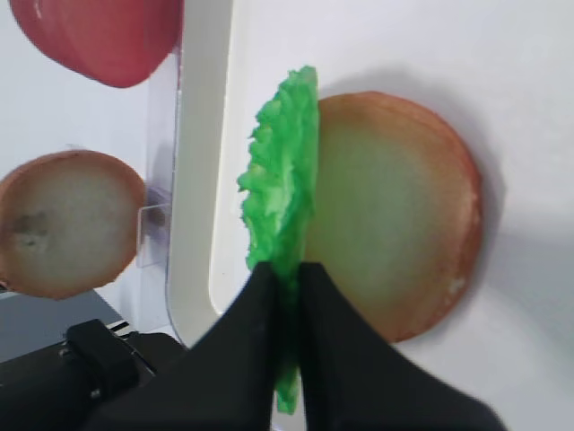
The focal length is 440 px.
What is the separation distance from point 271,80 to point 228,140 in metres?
0.046

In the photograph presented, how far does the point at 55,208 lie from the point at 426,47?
217 millimetres

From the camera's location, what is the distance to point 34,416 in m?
0.367

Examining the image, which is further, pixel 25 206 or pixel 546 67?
pixel 25 206

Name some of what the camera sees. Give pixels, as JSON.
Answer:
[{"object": "ruffled green lettuce leaf", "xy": [282, 189]}]

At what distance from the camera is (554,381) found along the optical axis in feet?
0.485

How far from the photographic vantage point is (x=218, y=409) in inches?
2.19

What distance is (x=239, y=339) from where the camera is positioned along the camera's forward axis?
79 millimetres

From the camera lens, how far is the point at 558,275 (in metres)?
0.143

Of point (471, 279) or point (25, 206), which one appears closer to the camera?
point (471, 279)

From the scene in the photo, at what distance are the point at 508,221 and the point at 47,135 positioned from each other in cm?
42.7

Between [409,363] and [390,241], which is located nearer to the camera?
[409,363]

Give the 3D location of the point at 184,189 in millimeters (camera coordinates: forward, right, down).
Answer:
(246, -59, -7)

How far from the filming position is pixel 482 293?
0.525 ft

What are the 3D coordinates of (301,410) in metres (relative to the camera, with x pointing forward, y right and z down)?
(0.215, 0.006, 0.102)

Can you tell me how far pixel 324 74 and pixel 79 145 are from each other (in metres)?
0.275

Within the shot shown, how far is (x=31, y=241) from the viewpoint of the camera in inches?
9.86

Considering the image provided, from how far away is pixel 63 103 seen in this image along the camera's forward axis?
0.399 meters
